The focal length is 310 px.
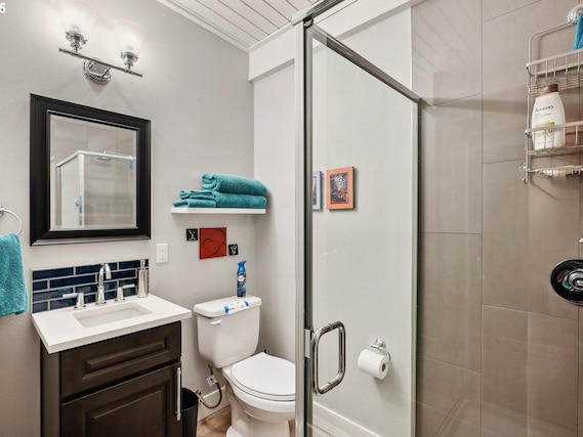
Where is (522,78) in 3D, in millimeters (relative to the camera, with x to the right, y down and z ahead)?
(783, -477, 1078)

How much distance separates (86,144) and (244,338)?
4.66 feet

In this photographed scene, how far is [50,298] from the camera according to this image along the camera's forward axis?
4.81ft

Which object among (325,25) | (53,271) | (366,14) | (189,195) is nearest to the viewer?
(325,25)

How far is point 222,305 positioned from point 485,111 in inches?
65.9

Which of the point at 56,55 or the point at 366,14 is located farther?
the point at 56,55

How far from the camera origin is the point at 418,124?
1310 millimetres

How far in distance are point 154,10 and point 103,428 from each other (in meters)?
2.13

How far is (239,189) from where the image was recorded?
207 cm

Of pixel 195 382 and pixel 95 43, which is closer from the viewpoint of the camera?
pixel 95 43

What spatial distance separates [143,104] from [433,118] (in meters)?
1.54

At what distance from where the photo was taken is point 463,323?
1230 mm

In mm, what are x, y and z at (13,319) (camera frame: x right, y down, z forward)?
(-1235, 450, 1374)

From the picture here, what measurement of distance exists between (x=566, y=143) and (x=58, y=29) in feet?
7.01

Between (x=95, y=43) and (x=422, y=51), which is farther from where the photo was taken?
(x=95, y=43)

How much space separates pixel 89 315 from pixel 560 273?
1.96m

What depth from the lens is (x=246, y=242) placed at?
7.71 ft

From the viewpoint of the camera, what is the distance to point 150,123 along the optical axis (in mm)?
1812

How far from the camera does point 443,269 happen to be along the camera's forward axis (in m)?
1.28

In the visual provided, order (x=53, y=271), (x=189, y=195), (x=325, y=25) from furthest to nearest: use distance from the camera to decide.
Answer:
(x=189, y=195) → (x=53, y=271) → (x=325, y=25)

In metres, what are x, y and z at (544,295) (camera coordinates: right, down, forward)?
(0.85, 0.26, 1.07)

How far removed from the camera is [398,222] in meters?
1.32

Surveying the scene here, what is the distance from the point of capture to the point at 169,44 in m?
1.90
